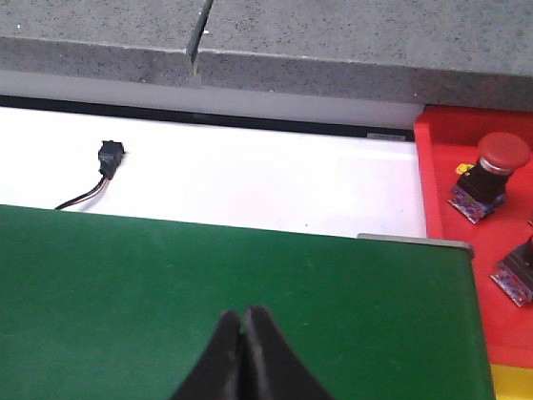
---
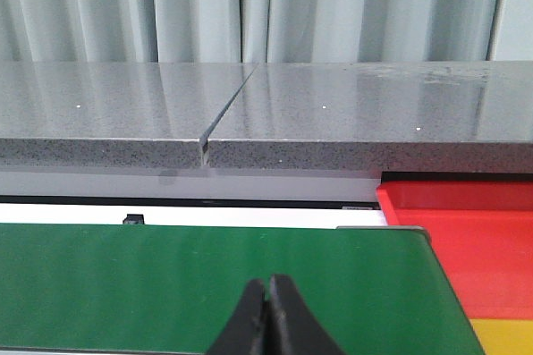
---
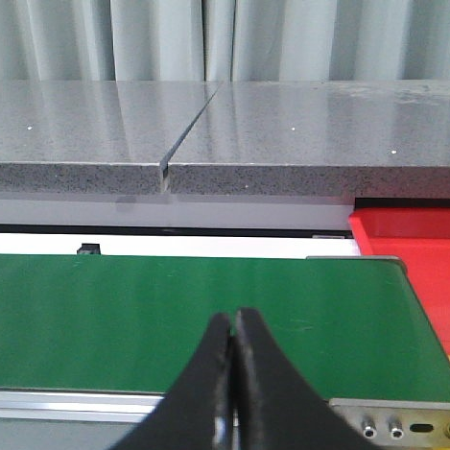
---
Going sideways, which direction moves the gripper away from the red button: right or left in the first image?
Left

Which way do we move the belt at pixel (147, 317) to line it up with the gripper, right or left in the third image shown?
Right

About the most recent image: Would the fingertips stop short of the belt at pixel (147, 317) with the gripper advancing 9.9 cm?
Yep

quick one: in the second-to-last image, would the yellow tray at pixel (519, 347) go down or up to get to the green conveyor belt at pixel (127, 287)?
Up

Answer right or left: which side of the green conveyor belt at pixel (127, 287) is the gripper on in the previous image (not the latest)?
Right

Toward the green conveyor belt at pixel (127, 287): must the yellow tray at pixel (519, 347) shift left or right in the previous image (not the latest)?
Left

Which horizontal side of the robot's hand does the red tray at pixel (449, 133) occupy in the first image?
Right

